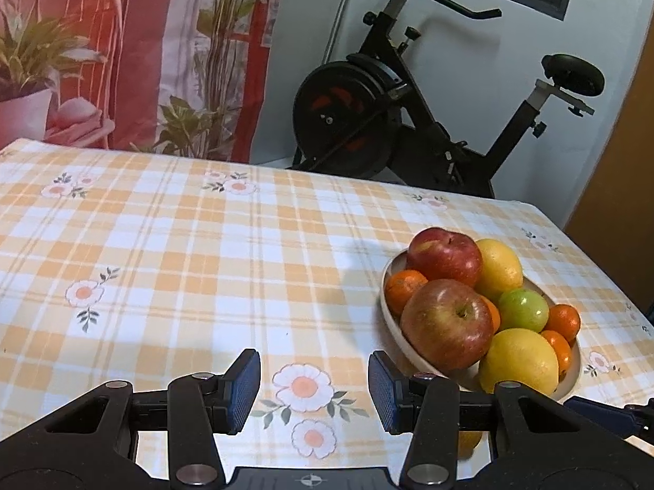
| the printed daisy @ (307, 390) physical width | 35 mm |
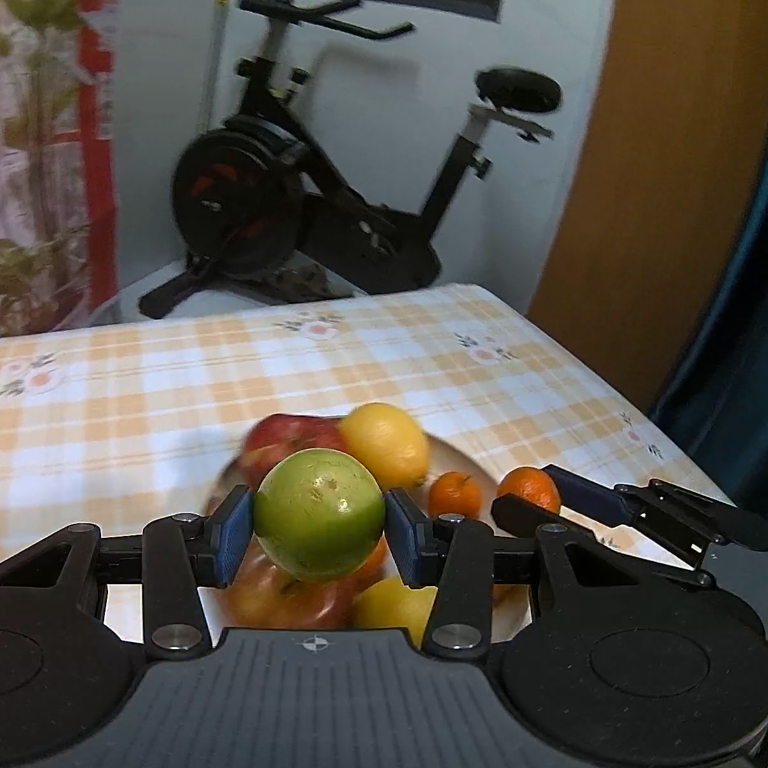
| the green fruit @ (320, 511) physical width | 39 mm |
